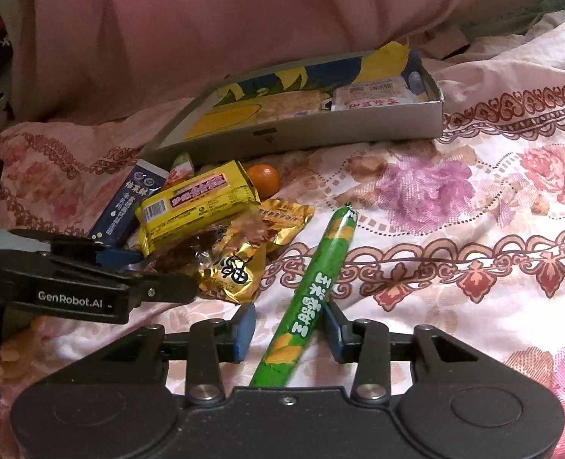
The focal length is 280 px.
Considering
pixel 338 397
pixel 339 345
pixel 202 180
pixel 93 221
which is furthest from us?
pixel 93 221

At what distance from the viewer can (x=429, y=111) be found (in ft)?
0.67

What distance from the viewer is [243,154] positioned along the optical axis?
0.29m

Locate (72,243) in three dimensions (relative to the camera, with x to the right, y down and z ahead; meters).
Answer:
(-0.170, 0.010, 0.184)

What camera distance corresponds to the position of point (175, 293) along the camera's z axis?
165mm

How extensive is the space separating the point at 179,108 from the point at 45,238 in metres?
0.40

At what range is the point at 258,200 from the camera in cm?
23.5

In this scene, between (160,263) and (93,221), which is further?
(93,221)

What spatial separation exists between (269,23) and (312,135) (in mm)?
436

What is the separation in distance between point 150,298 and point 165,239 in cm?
7.9

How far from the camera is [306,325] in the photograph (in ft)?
0.40

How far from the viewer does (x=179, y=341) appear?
0.09 meters

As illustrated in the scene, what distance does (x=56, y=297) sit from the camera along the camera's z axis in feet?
0.31

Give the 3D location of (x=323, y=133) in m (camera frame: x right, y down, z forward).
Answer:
(0.037, -0.088, 0.247)

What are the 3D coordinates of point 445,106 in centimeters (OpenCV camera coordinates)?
(17.7, -13.6, 25.2)

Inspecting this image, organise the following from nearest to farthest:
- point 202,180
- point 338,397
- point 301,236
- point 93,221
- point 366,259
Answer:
point 338,397 → point 366,259 → point 301,236 → point 202,180 → point 93,221

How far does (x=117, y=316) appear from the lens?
4.67 inches

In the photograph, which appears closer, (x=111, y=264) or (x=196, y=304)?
(x=196, y=304)

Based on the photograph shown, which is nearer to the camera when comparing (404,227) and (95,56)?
(404,227)

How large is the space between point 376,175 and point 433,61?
0.34 m

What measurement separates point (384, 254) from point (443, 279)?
41 mm

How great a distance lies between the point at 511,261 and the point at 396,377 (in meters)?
0.10

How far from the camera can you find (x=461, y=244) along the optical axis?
0.15m
